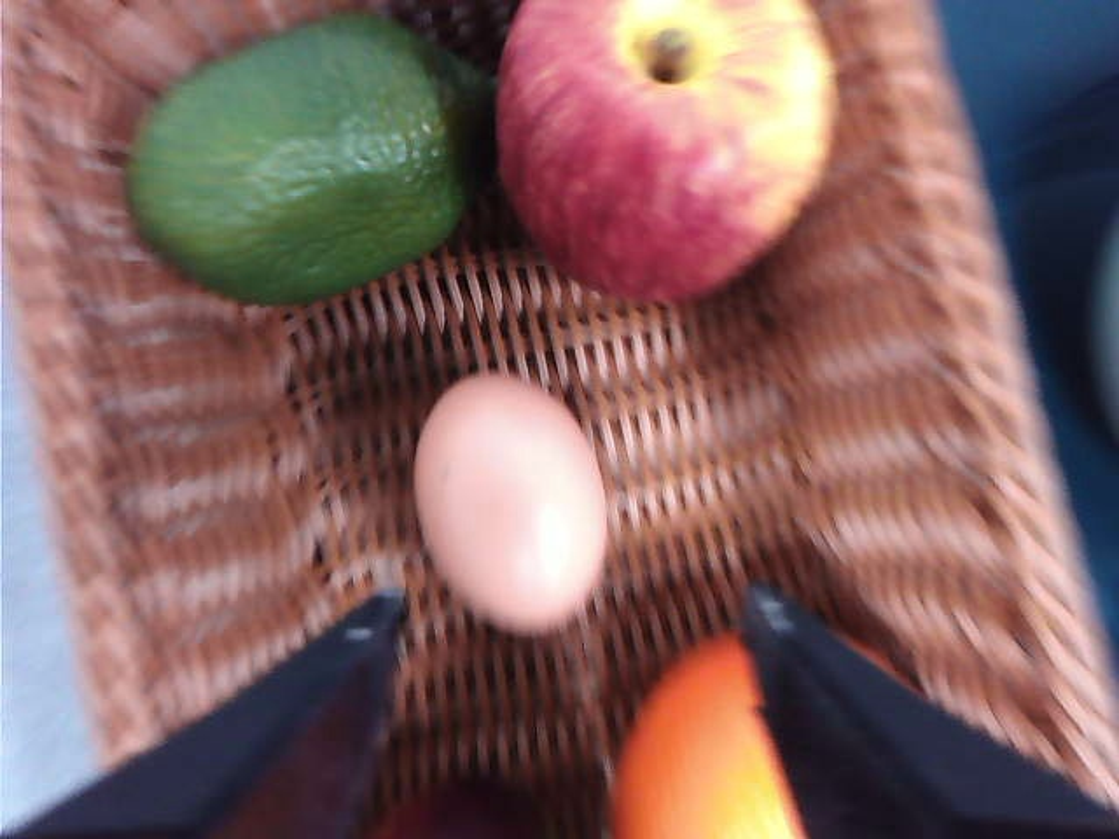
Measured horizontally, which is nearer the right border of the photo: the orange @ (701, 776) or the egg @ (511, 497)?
the orange

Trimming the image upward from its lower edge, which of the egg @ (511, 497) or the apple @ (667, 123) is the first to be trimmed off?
the egg

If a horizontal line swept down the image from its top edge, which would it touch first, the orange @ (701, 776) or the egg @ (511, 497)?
the egg

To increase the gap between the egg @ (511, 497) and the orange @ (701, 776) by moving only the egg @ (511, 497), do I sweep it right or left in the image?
left

